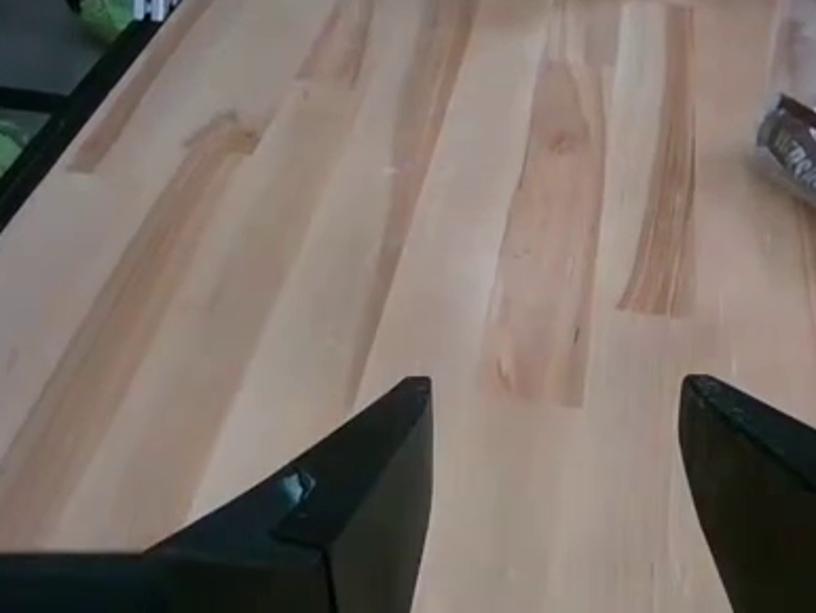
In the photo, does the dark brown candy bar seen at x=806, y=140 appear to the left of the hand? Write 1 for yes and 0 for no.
0

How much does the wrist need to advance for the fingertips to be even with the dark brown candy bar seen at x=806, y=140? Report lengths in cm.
The dark brown candy bar seen at x=806, y=140: 22.8 centimeters.

